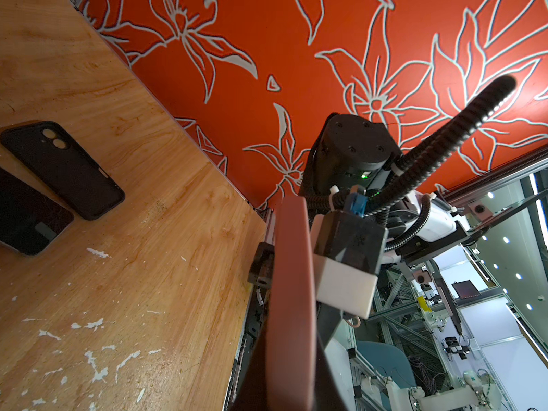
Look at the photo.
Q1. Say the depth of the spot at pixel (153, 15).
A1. 56.7 centimetres.

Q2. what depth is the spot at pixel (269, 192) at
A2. 80.2 centimetres.

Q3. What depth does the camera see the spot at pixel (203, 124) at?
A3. 70.0 centimetres.

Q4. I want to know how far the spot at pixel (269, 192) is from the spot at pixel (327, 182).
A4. 60.6 centimetres.

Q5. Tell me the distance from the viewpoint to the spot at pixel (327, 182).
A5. 20.0 centimetres.

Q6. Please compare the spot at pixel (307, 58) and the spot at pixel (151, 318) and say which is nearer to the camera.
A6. The spot at pixel (151, 318).

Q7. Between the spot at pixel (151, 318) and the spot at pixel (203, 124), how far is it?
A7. 51.6 centimetres.

